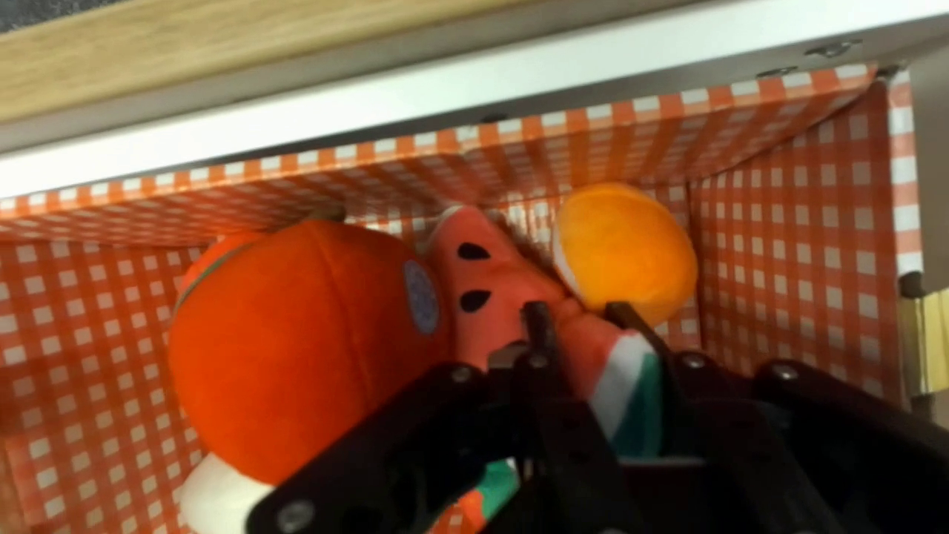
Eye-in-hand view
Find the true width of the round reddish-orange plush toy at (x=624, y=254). approx. 5.2 centimeters
